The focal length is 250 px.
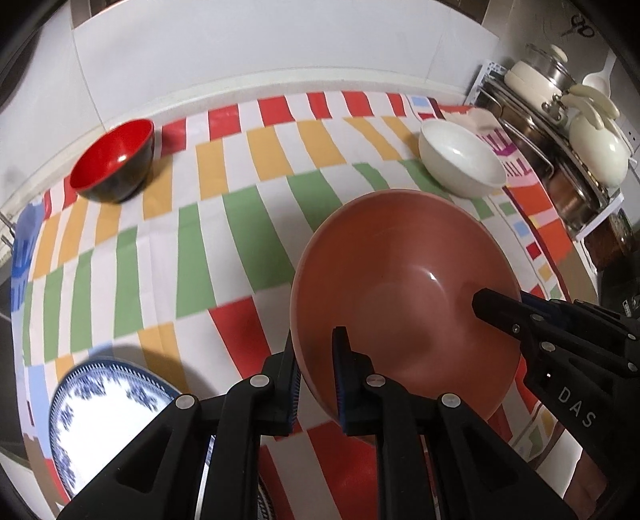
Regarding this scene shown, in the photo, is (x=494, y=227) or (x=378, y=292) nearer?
(x=378, y=292)

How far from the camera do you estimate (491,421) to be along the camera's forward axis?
0.460 feet

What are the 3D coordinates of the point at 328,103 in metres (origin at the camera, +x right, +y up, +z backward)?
(0.016, 0.239, -0.289)

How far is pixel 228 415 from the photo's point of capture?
2.28 inches

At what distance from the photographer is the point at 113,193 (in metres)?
0.168

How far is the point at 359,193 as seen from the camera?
22.7 cm

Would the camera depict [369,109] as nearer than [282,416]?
No

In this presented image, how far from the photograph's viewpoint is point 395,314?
13.3 centimetres

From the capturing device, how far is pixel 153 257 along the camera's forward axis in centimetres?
17.9

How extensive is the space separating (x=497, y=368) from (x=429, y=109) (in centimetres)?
42.8

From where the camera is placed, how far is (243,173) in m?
0.228

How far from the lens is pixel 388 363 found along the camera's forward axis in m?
0.124

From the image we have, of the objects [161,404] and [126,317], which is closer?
[161,404]

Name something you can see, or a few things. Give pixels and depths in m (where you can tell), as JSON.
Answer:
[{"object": "multicoloured striped cloth", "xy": [240, 224], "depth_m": 0.201}, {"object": "white bowl", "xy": [460, 164]}, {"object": "large terracotta plate", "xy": [404, 280], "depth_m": 0.138}, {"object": "blue-patterned white plate", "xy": [108, 412]}]

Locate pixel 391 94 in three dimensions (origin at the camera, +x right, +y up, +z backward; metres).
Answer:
(0.123, 0.292, -0.314)

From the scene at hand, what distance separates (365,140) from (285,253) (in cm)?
18.9

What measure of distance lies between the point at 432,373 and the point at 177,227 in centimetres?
22.7

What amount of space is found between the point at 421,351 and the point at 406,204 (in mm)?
83
